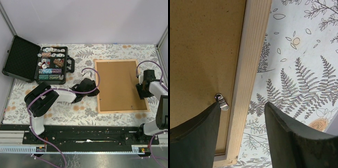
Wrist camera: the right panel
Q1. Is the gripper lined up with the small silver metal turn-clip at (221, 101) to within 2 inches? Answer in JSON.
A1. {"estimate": true}

